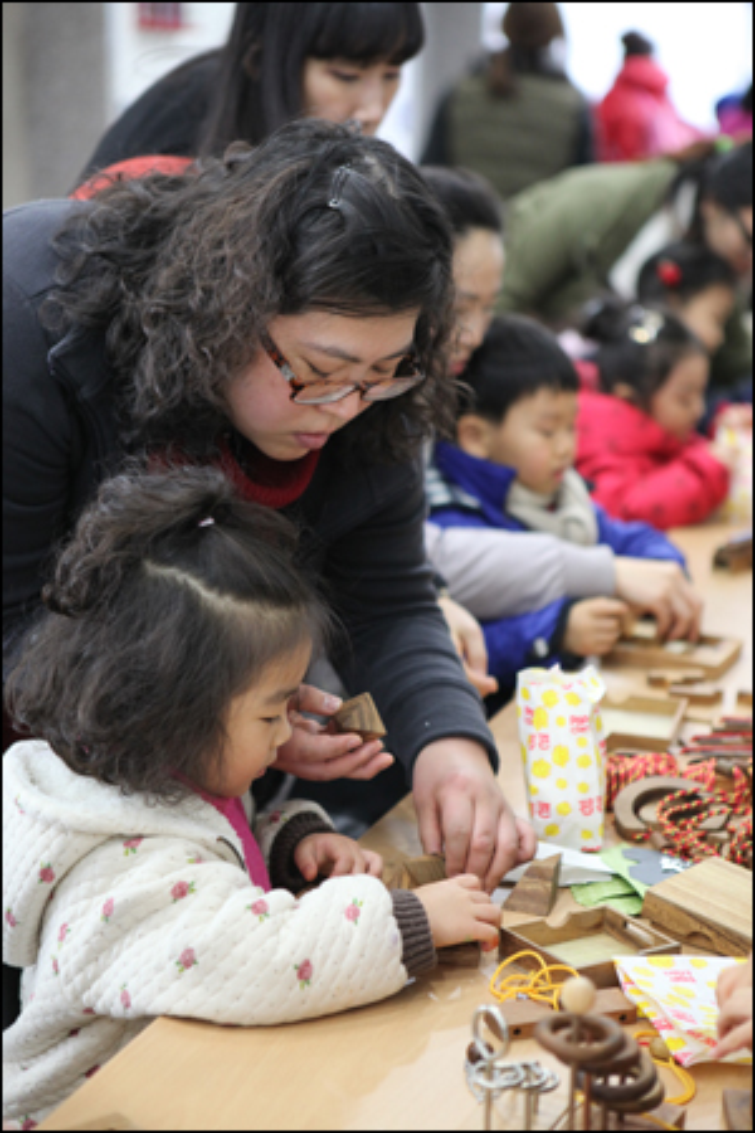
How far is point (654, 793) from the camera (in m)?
1.280
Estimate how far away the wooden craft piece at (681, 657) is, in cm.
181.4
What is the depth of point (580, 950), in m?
1.025
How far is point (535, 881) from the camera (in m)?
1.075
